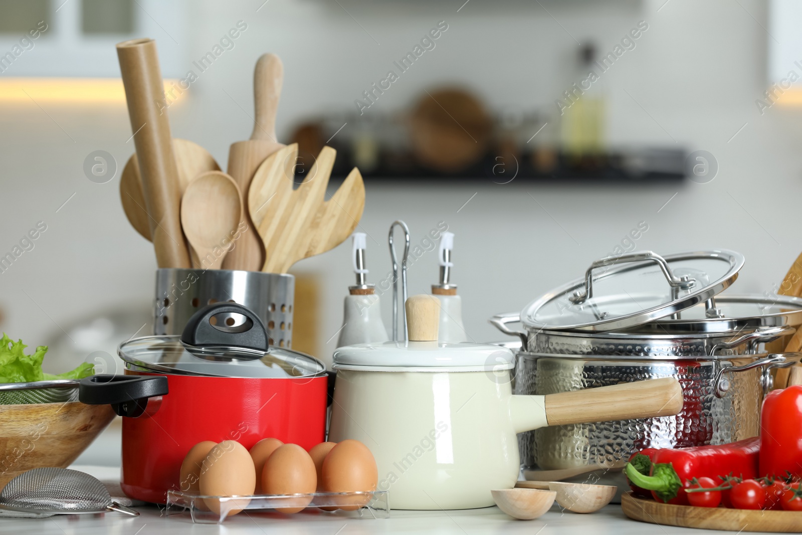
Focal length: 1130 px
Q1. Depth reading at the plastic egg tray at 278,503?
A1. roughly 0.880 meters

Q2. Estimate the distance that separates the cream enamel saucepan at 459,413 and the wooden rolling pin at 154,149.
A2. roughly 0.401 meters

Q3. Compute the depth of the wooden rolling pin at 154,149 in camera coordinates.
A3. roughly 1.094 meters

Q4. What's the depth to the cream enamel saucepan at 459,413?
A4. roughly 0.941 meters

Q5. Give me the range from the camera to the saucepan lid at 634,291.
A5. roughly 1.162 meters

